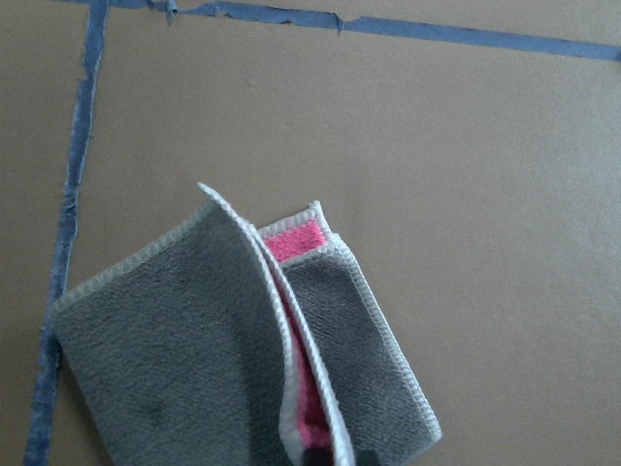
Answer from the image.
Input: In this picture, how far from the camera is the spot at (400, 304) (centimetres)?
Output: 23
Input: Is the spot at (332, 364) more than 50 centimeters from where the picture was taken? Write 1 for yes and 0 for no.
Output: 0
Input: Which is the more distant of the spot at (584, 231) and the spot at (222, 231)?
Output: spot at (584, 231)
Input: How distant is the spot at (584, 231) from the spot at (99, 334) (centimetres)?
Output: 26
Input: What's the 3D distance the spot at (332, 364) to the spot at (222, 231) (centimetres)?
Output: 8
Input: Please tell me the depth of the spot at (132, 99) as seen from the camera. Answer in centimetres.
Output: 23
